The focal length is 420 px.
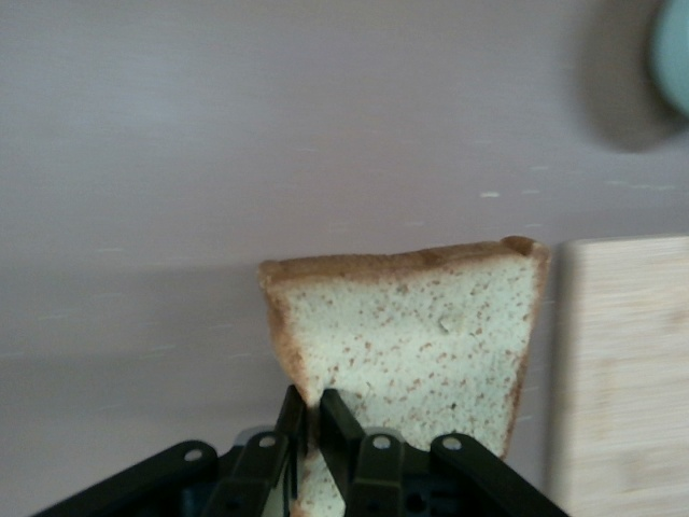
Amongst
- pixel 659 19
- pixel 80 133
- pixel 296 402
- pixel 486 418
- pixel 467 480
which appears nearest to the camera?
pixel 467 480

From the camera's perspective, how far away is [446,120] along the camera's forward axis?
0.899 ft

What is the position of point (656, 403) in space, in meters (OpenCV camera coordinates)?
(0.237, 0.109, 0.316)

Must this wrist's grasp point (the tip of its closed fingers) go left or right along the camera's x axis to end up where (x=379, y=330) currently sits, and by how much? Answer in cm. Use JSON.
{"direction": "right", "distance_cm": 2.2}

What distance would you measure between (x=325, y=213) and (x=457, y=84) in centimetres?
12.0

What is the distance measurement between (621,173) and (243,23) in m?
0.275

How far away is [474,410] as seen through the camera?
0.173 metres

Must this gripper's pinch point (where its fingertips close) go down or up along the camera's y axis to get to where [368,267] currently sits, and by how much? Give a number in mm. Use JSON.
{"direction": "up", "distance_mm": 57}

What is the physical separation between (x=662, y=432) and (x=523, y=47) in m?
0.307

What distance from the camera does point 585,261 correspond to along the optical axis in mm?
289

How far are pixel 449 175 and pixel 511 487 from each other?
0.216m

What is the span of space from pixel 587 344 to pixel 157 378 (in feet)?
0.997

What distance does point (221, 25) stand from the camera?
0.248 meters

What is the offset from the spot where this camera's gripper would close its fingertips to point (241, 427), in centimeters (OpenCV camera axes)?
(-6.4, 5.8, 13.0)

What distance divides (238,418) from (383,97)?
0.786ft

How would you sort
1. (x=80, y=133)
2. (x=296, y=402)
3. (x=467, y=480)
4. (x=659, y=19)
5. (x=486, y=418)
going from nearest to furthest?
(x=467, y=480), (x=296, y=402), (x=486, y=418), (x=80, y=133), (x=659, y=19)

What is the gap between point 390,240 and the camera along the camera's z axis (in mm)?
283

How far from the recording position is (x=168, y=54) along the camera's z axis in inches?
9.74

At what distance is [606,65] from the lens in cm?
28.0

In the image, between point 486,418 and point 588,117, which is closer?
point 486,418

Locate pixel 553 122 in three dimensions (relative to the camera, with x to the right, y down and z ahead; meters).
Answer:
(0.141, -0.094, 0.283)

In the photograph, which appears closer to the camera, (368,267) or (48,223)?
(368,267)

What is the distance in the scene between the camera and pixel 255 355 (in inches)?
11.27

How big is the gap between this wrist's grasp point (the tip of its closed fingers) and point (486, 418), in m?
0.072

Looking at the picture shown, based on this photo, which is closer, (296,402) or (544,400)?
(296,402)

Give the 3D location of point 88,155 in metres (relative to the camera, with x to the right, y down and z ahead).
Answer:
(-0.158, -0.064, 0.252)

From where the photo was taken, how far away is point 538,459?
32.8 cm
